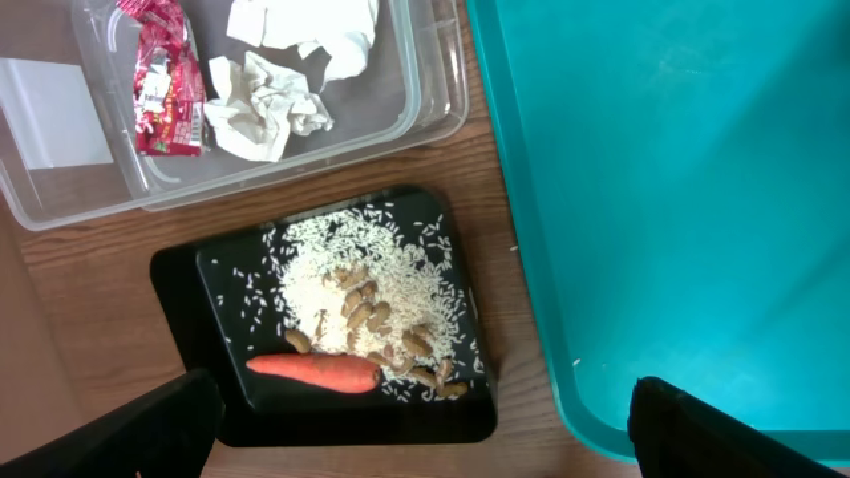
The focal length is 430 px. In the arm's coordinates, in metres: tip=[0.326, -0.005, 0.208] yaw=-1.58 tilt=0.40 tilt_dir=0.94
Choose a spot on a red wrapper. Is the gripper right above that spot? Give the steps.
Red wrapper: at (169, 97)
Going straight down, the gripper lands at: (525, 226)
Offset right in the image ≈ -0.272 m
Offset up in the image ≈ 0.085 m
Image right, in the arm's axes = (cos(yaw), sin(yaw)) = (cos(-1.58), sin(-1.58)) = (-0.009, -1.000)
Image up, in the arm's axes = (-sin(yaw), cos(yaw)) = (1.000, -0.009)
Move = offset right × image right + offset up × image up = -0.272 × (-0.009, -1.000) + 0.085 × (1.000, -0.009) = (0.087, 0.271) m
Goal = tip + move = (0.326, -0.005) + (0.087, 0.271) = (0.413, 0.266) m
Length of the move = √(0.087² + 0.271²) = 0.285 m
Lined up (within 0.02 m)? 0.285 ≥ 0.02, so no
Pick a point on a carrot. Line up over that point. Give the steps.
Carrot: at (347, 373)
Going straight down, the gripper lands at: (525, 226)
Offset right in the image ≈ -0.132 m
Offset up in the image ≈ -0.129 m
Image right, in the arm's axes = (cos(yaw), sin(yaw)) = (cos(-1.58), sin(-1.58)) = (-0.009, -1.000)
Image up, in the arm's axes = (-sin(yaw), cos(yaw)) = (1.000, -0.009)
Move = offset right × image right + offset up × image up = -0.132 × (-0.009, -1.000) + (-0.129) × (1.000, -0.009) = (-0.128, 0.133) m
Goal = tip + move = (0.326, -0.005) + (-0.128, 0.133) = (0.198, 0.128) m
Length of the move = √((-0.128)² + 0.133²) = 0.185 m
Lined up to begin with (within 0.02 m)? 0.185 ≥ 0.02, so no
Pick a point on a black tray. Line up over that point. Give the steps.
Black tray: at (282, 412)
Going straight down, the gripper lands at: (525, 226)
Offset right in the image ≈ -0.214 m
Offset up in the image ≈ -0.197 m
Image right, in the arm's axes = (cos(yaw), sin(yaw)) = (cos(-1.58), sin(-1.58)) = (-0.009, -1.000)
Image up, in the arm's axes = (-sin(yaw), cos(yaw)) = (1.000, -0.009)
Move = offset right × image right + offset up × image up = -0.214 × (-0.009, -1.000) + (-0.197) × (1.000, -0.009) = (-0.195, 0.216) m
Goal = tip + move = (0.326, -0.005) + (-0.195, 0.216) = (0.131, 0.211) m
Length of the move = √((-0.195)² + 0.216²) = 0.291 m
Lined up to begin with (within 0.02 m)? 0.291 ≥ 0.02, so no
